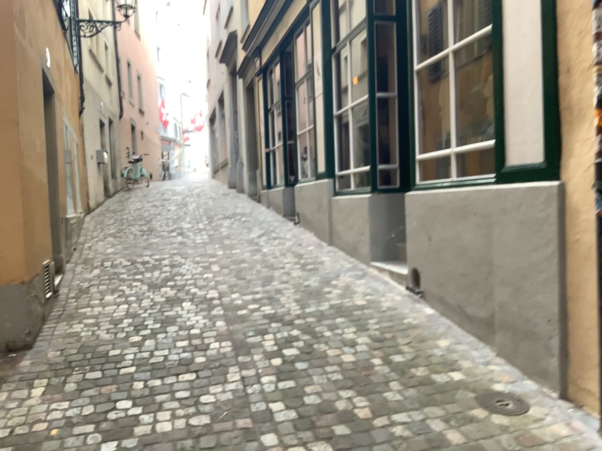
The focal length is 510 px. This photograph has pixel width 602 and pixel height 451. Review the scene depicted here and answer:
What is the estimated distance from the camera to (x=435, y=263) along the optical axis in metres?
3.96

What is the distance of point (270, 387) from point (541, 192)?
72.2 inches

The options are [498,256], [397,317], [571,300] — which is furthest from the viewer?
[397,317]

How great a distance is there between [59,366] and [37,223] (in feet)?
4.21

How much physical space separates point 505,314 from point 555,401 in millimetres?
585

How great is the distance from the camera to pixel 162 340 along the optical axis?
3.52 metres

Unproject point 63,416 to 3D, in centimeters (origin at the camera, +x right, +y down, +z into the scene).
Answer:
(-119, 98, 260)

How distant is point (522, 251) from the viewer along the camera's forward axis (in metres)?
2.93

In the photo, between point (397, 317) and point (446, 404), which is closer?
point (446, 404)

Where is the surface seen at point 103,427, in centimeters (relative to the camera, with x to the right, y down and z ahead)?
(-94, 99, 249)

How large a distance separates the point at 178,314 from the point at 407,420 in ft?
7.02

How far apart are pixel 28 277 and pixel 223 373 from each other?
1.83 meters

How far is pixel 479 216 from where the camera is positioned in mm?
3336

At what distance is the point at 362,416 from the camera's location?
254 centimetres

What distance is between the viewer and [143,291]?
182 inches

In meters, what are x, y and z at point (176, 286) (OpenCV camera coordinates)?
(-1.13, 0.58, 4.79)

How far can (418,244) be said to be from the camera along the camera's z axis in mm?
4238

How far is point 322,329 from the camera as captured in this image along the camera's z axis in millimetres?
3656

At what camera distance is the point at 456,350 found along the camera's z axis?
10.8 feet

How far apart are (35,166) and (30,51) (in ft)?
2.78

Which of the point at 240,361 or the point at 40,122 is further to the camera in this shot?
the point at 40,122

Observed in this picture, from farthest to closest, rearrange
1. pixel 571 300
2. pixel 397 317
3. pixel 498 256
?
pixel 397 317 → pixel 498 256 → pixel 571 300
